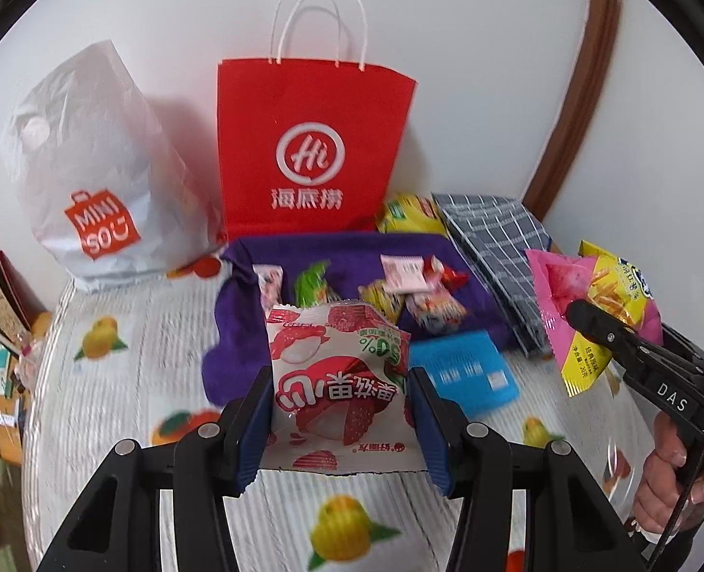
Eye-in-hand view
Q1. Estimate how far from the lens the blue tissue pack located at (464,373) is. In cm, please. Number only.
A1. 25.8

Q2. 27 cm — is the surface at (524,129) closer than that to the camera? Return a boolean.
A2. False

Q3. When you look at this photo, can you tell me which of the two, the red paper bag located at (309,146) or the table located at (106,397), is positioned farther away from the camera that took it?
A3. red paper bag

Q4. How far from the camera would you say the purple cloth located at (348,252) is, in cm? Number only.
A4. 43.8

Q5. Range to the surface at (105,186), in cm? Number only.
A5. 22.4

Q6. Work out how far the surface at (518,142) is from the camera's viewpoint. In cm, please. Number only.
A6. 52.3

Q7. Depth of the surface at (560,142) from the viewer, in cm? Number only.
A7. 50.1

